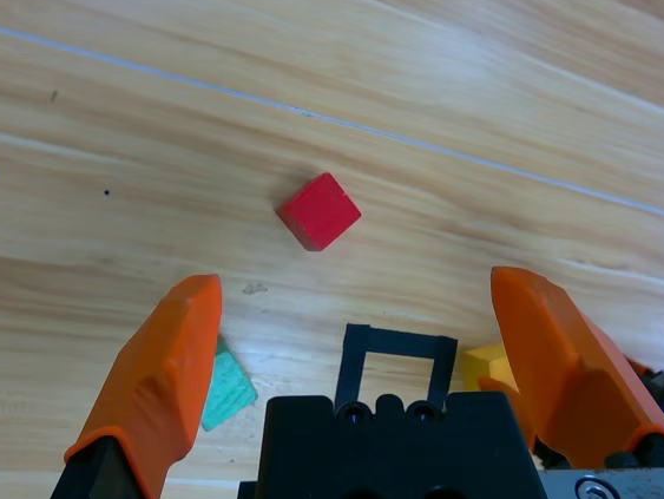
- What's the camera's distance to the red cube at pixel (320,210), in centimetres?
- 31.9 cm or so.
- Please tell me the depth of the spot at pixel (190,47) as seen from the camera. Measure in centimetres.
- 33.1 cm or so.
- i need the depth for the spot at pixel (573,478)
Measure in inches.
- The spot at pixel (573,478) sits about 2.8 in away.
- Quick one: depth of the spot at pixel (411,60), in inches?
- It's roughly 15.0 in from the lens.
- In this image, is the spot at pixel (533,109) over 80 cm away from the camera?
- no
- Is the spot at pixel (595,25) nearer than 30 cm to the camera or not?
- no
